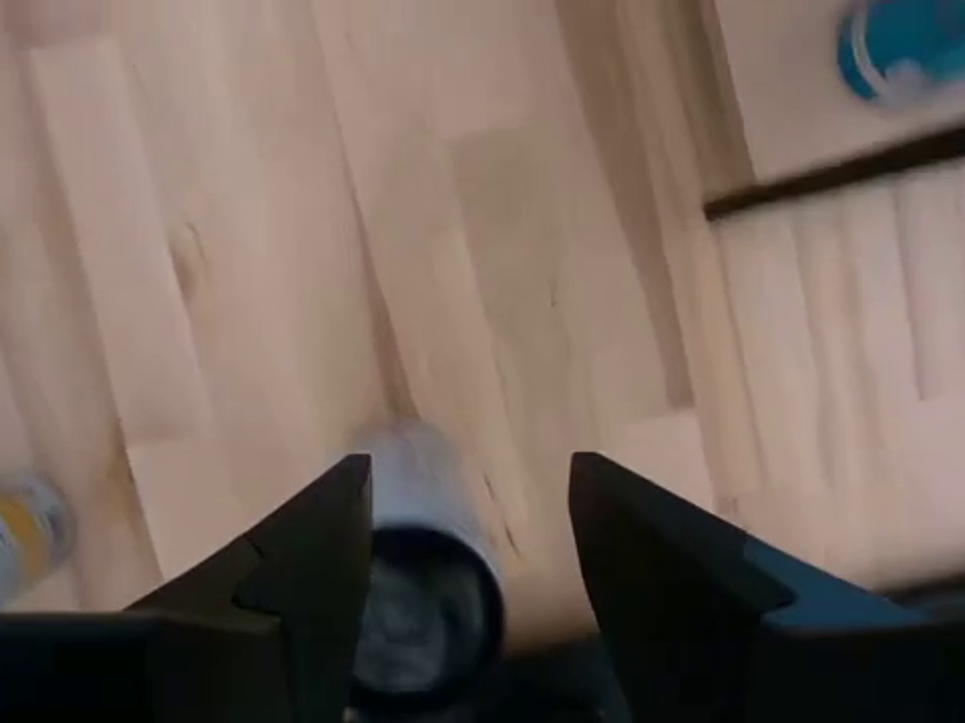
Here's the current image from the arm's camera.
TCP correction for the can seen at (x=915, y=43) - right by 0.164 meters; up by 0.083 meters
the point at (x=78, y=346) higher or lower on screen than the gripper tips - higher
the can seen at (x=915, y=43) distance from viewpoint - 0.228 meters
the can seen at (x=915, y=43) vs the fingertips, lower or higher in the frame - higher
